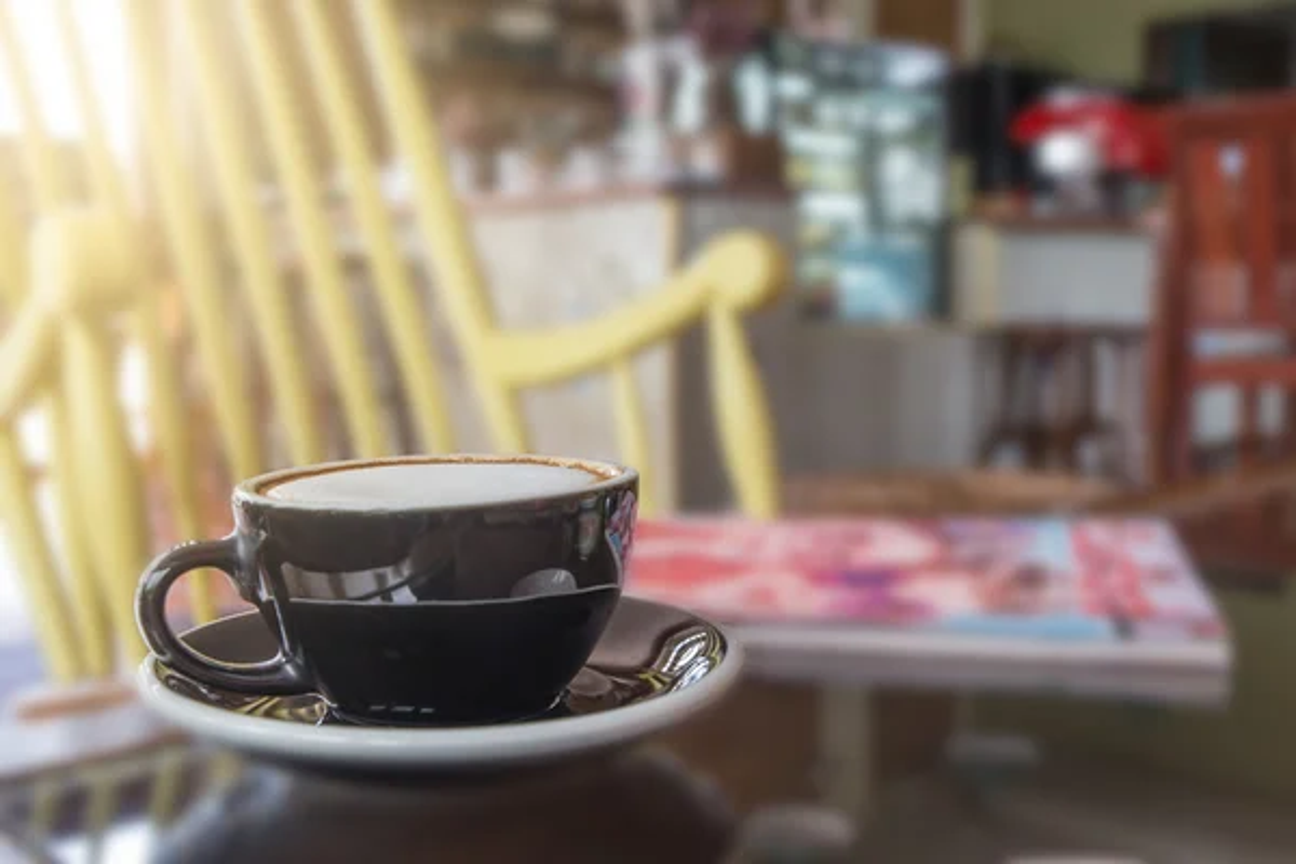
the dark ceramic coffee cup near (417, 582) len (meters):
0.121
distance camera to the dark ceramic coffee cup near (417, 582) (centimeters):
45.8
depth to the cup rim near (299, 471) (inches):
19.2
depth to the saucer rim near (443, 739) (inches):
17.7
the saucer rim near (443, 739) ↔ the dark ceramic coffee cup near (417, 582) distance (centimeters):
3.9
